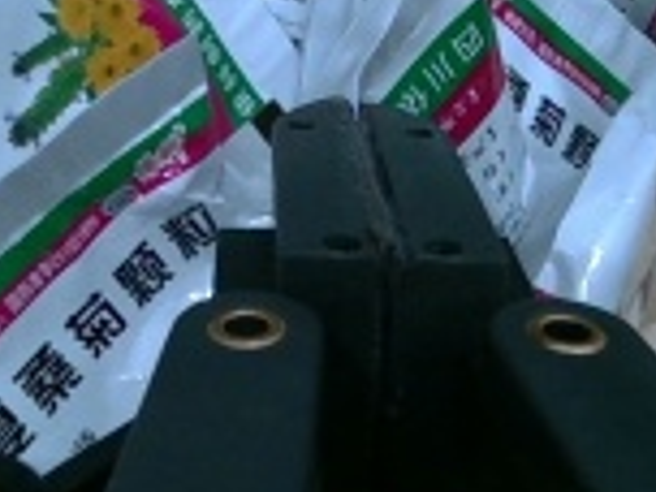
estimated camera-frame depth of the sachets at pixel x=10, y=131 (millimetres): 117
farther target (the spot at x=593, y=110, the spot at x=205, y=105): spot at x=593, y=110
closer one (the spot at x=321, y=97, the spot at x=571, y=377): spot at x=571, y=377
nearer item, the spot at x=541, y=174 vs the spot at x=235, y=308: spot at x=235, y=308
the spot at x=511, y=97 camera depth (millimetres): 149
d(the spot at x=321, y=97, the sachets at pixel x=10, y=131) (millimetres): 48
